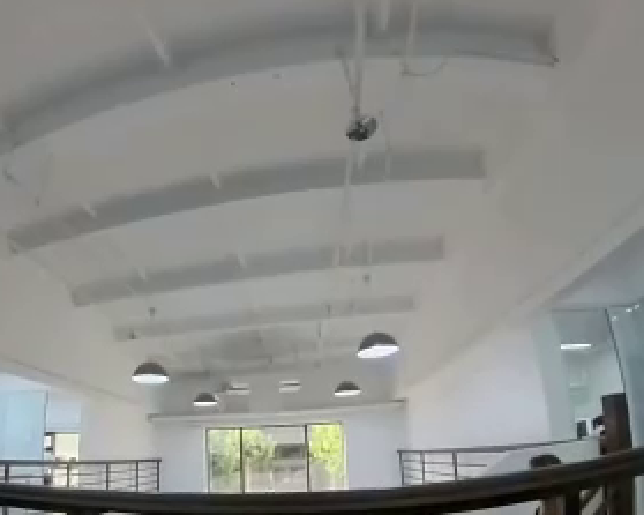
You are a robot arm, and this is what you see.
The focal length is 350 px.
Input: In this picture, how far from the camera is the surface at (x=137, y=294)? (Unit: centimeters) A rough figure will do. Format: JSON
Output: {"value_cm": 438}
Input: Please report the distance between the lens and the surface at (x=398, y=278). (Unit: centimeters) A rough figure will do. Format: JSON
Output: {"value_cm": 514}
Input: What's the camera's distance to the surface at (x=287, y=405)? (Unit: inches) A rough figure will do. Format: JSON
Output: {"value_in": 229}
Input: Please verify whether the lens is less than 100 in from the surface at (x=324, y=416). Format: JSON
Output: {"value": false}
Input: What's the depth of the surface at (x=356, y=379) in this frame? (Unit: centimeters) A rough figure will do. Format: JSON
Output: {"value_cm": 621}
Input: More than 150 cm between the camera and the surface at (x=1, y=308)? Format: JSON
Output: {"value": true}
